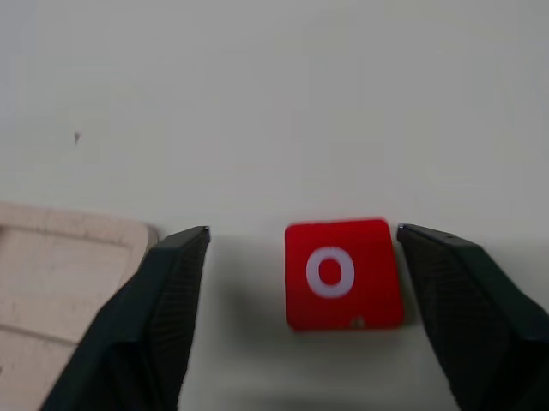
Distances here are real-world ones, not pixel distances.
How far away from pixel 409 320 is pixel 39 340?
11.6cm

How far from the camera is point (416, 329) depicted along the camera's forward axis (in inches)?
3.75

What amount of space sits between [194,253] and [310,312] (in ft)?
0.12

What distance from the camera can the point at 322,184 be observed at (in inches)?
4.40

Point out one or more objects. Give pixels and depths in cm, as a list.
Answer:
- tray [51, 282]: 11.6 cm

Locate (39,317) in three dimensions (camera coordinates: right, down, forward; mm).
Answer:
(-77, 38, 112)

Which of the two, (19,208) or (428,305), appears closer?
(428,305)

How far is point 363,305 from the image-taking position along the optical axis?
91mm

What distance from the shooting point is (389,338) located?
0.313ft

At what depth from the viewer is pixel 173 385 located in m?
0.07

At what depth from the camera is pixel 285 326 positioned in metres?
0.10

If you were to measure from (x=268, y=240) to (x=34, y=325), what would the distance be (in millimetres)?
83

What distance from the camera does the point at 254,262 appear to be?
0.348 ft

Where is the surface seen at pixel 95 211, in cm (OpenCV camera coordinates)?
(-6.4, 0.2, 12.3)

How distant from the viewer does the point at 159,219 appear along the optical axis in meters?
0.12

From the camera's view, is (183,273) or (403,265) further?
(403,265)

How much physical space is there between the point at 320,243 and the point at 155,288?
0.05m

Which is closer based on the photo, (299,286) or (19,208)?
(299,286)
